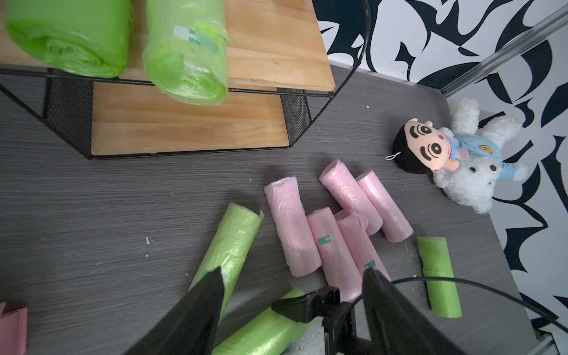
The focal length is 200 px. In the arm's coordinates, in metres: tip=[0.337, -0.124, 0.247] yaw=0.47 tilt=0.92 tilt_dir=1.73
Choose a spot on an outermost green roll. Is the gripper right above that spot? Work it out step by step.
Outermost green roll: pixel (184, 57)
Spot straight below the gripper: (234, 267)
Offset right in the image ≈ -0.071 m
Offset up in the image ≈ 0.131 m
Image right, in the arm's axes = (cos(yaw), sin(yaw)) = (cos(0.47), sin(0.47)) = (0.892, 0.453)
Image up, in the arm's axes = (-sin(yaw), cos(yaw)) = (-0.453, 0.892)
Move = offset right · image right + offset up · image up = -0.071 · (0.892, 0.453) + 0.131 · (-0.453, 0.892) = (-0.123, 0.085) m
New position = tip + move = (0.337, -0.124) + (-0.123, 0.085) = (0.214, -0.039) m
Length of the move = √((-0.123)² + 0.085²) = 0.150 m
Lined up (within 0.02 m)? 0.150 ≥ 0.02, so no
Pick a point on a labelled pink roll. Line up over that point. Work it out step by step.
Labelled pink roll: pixel (281, 191)
Spot straight below the gripper: (234, 267)
Offset right in the image ≈ 0.059 m
Offset up in the image ≈ 0.099 m
Image right, in the arm's axes = (cos(yaw), sin(yaw)) = (cos(0.47), sin(0.47)) = (0.892, 0.453)
Image up, in the arm's axes = (-sin(yaw), cos(yaw)) = (-0.453, 0.892)
Move = offset right · image right + offset up · image up = 0.059 · (0.892, 0.453) + 0.099 · (-0.453, 0.892) = (0.008, 0.115) m
New position = tip + move = (0.337, -0.124) + (0.008, 0.115) = (0.345, -0.009) m
Length of the move = √(0.008² + 0.115²) = 0.115 m
Lined up to begin with (within 0.02 m)? 0.115 ≥ 0.02, so no
